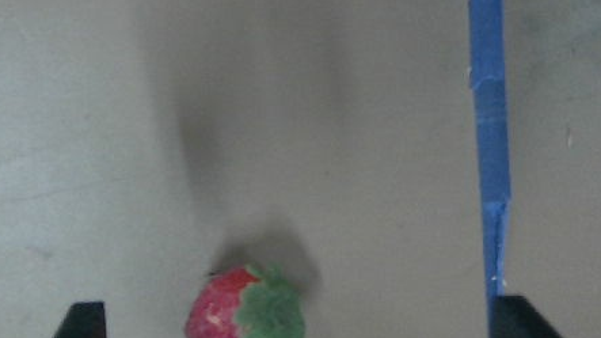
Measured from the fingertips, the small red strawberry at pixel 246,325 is 2.1 cm away.
